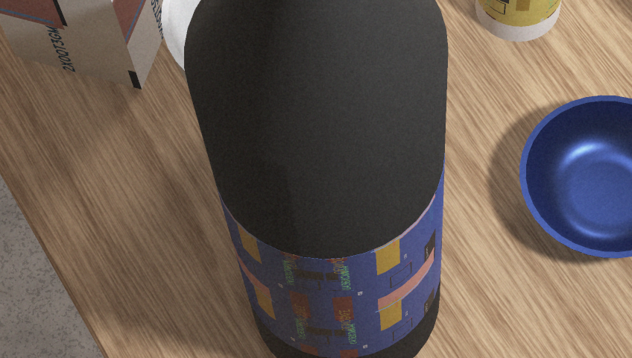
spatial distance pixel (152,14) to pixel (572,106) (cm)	20.9
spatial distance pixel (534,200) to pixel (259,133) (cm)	25.8
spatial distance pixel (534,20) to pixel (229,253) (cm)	18.8
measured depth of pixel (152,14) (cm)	76.0
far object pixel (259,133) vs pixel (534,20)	pixel (534,20)
